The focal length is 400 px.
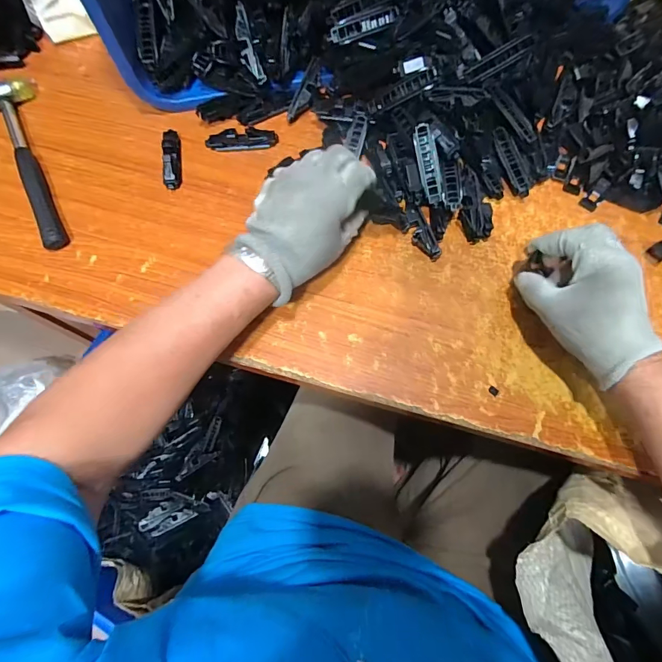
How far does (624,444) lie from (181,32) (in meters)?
0.626

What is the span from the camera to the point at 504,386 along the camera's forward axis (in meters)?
0.372

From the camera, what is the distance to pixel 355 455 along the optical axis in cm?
44.9

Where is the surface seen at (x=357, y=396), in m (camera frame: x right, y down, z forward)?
(0.025, 0.062, 0.374)

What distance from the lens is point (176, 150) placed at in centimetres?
46.2

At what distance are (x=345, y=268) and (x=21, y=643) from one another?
0.350 metres

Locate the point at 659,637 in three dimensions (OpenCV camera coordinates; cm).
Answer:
(43.3, 40.5, 51.3)

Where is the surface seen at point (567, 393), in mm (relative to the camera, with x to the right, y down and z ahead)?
(221, 58, 367)

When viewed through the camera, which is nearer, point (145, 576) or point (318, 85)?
point (318, 85)

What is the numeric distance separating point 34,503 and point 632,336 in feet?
1.332

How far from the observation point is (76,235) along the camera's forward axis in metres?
0.438

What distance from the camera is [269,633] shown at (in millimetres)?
243

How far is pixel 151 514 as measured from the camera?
0.693m

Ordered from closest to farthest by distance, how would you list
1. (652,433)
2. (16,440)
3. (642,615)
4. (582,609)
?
(16,440), (652,433), (582,609), (642,615)

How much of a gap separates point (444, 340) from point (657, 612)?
51.4 cm

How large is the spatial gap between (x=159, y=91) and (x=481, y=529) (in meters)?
0.633

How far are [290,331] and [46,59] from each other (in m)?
0.495

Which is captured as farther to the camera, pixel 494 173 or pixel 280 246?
pixel 494 173

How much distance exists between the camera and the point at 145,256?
0.431 meters

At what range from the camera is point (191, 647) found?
0.690 feet

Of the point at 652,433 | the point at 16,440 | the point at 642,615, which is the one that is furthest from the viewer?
the point at 642,615

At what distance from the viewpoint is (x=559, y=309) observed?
1.081 ft

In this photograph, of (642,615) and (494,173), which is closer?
(494,173)
